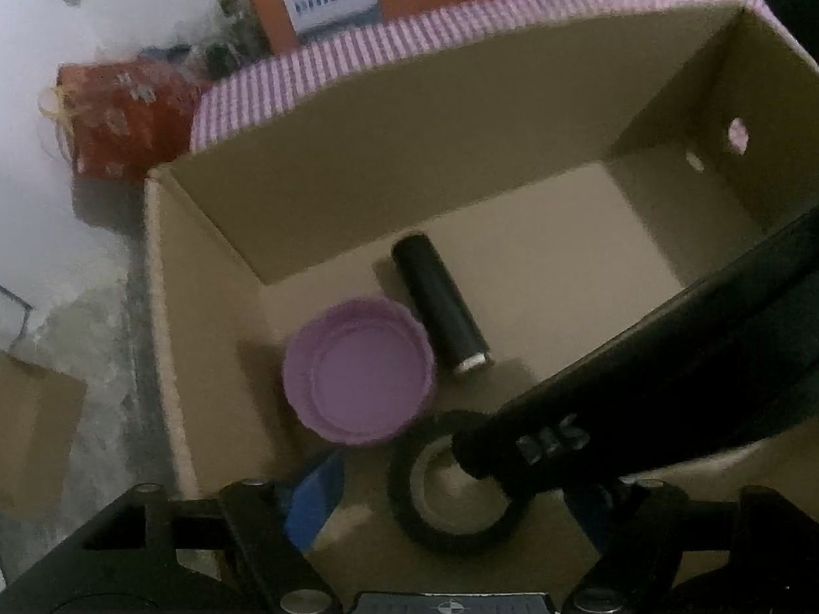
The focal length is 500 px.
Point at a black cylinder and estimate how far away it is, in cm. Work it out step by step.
Position in the image: (439, 303)
Edges: (418, 315), (461, 294)
Apparent size = sqrt((461 - 418)^2 + (315 - 294)^2) = 48 px
True size ≈ 2.2 cm
Distance from the camera = focal length * true size / apparent size = 500 * 2.2 / 48 = 22.9 cm
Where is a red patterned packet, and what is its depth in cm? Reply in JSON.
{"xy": [115, 119], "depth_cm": 60.2}
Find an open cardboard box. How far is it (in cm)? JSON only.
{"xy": [451, 126], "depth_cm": 21.4}
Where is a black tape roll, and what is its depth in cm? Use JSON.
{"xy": [412, 502], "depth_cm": 20.3}
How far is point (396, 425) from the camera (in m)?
0.214
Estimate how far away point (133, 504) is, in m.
0.082
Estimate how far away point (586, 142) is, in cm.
25.6
